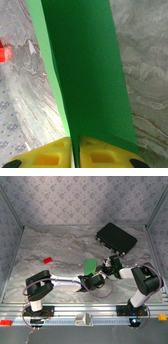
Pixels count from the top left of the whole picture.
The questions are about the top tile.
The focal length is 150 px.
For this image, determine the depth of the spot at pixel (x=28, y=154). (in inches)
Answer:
The camera is separated from the spot at pixel (x=28, y=154) by 2.6 in.
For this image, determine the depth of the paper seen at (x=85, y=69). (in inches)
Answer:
The camera is separated from the paper seen at (x=85, y=69) by 3.5 in.
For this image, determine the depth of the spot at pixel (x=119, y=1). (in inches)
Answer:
The camera is separated from the spot at pixel (x=119, y=1) by 2.6 in.
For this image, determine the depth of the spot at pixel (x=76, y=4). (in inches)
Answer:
The camera is separated from the spot at pixel (x=76, y=4) by 3.2 in.
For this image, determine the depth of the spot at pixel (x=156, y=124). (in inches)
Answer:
The camera is separated from the spot at pixel (x=156, y=124) by 2.8 in.
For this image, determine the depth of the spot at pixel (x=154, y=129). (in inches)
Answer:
The camera is separated from the spot at pixel (x=154, y=129) by 2.9 in.
